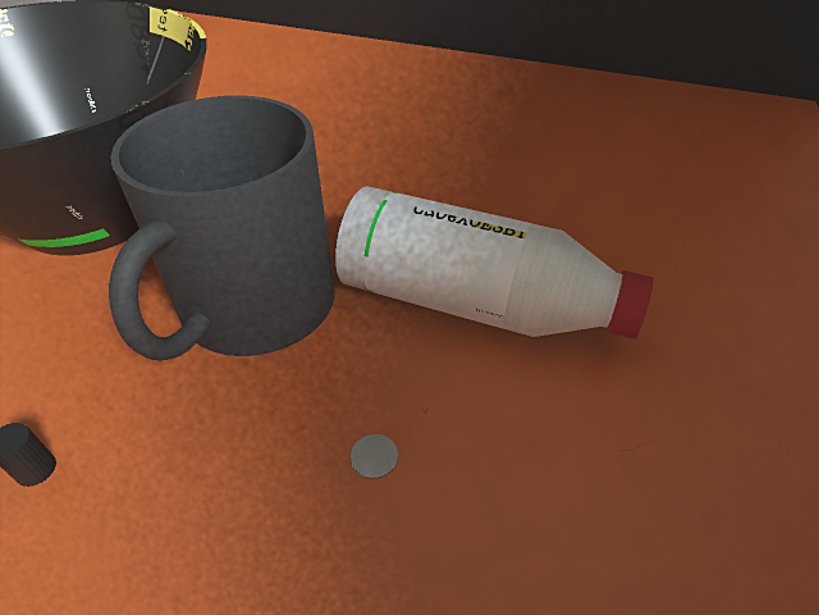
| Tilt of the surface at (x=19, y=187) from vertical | 27° |
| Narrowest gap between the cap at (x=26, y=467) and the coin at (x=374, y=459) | 12.2 centimeters |
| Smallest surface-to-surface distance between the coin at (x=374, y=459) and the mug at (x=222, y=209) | 6.5 centimeters |
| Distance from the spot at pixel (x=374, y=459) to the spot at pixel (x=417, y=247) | 9.7 centimeters |
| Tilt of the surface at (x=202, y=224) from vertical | 0° |
